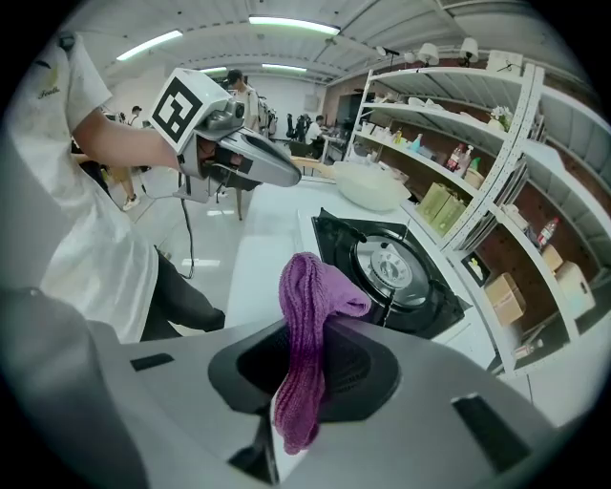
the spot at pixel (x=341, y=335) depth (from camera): 7.2 centimeters
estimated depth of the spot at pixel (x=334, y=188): 54.9 centimeters
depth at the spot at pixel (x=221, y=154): 13.7 centimeters
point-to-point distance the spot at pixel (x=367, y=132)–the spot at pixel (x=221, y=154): 217.8 centimeters
